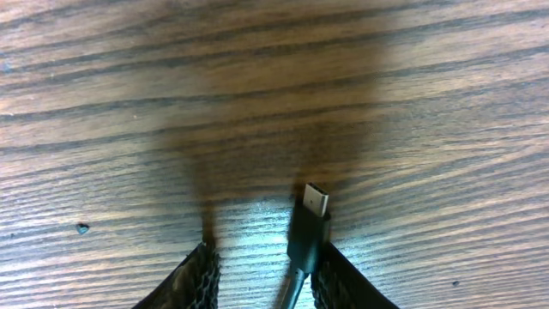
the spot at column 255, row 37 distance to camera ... 6.7 cm
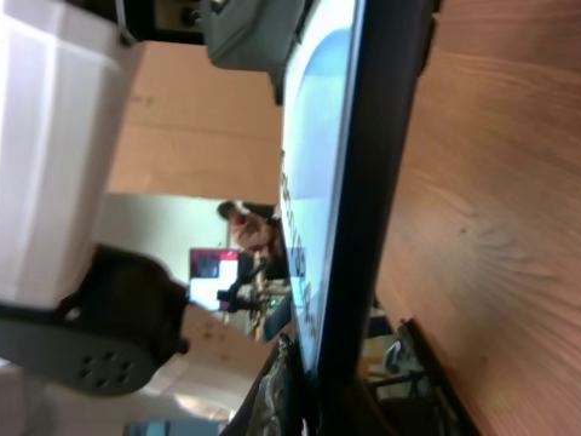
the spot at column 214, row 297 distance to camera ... 289.5 cm
